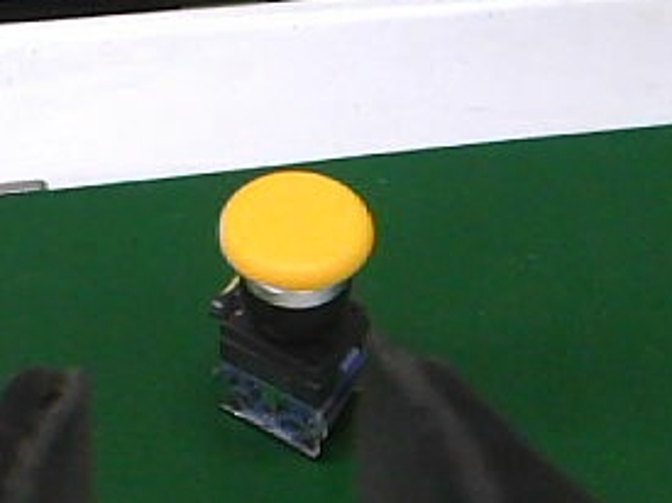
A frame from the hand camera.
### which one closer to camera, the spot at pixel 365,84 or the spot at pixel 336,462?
spot at pixel 336,462

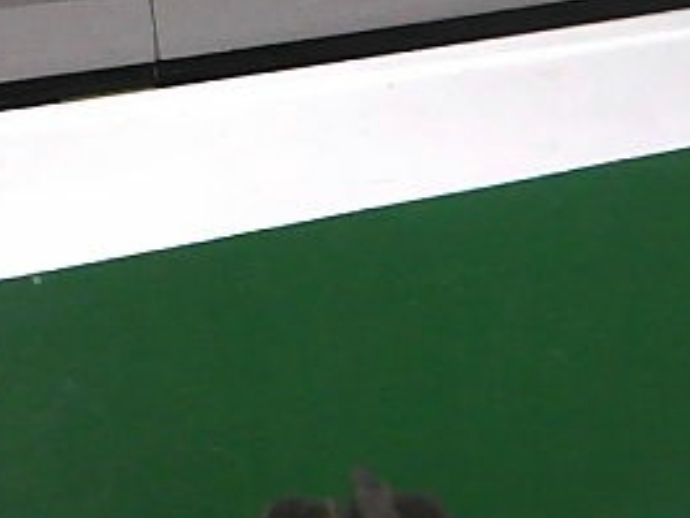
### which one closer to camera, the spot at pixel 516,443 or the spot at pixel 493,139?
spot at pixel 516,443

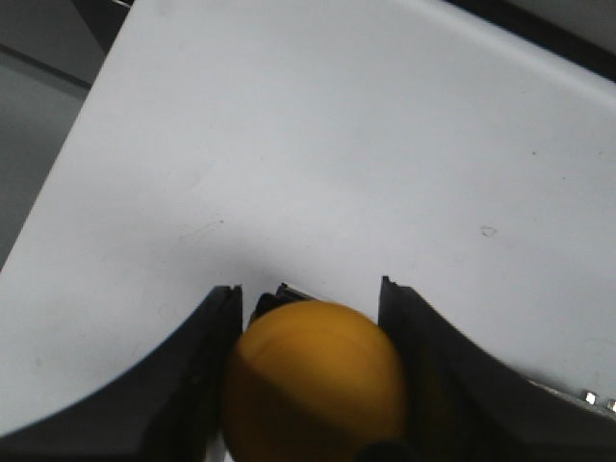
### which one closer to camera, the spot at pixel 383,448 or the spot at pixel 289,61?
spot at pixel 383,448

